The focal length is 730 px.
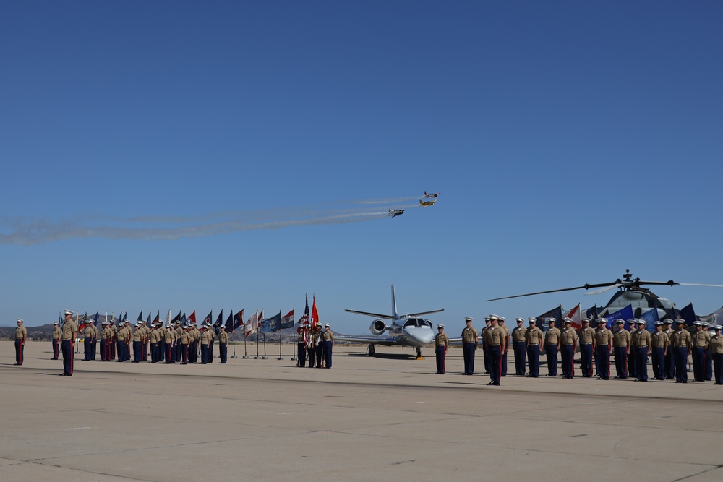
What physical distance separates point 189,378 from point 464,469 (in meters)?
13.2

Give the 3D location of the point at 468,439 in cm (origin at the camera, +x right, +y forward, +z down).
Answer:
(111, 766, 207)

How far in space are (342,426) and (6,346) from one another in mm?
48189

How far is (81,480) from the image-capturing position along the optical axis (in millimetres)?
5312

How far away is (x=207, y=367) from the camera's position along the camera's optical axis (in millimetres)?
24859

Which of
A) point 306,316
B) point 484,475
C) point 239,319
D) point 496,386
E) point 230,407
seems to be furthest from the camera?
point 239,319

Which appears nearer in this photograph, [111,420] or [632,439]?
[632,439]

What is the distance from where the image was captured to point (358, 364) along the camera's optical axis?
88.9 feet

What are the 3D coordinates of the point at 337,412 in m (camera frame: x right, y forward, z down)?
(-0.34, 10.18, 2.39)

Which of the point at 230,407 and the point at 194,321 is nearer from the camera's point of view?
the point at 230,407

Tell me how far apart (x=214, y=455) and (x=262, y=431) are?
1.68 meters

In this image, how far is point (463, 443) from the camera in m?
7.39

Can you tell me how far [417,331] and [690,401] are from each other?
20.8 m

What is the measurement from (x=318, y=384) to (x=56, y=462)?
9889mm

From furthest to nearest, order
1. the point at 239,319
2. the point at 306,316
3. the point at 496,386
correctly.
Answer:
the point at 239,319 → the point at 306,316 → the point at 496,386

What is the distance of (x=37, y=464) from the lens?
5.96 metres

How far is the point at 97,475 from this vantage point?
5527 millimetres

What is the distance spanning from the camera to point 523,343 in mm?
20844

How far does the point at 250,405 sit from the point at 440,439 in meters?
4.30

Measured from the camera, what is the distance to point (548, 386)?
16.1m

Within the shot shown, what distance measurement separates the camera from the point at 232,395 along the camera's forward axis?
12922mm

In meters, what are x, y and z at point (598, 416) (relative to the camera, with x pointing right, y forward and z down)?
(3.24, 10.03, 2.40)

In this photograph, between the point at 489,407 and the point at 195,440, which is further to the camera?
the point at 489,407
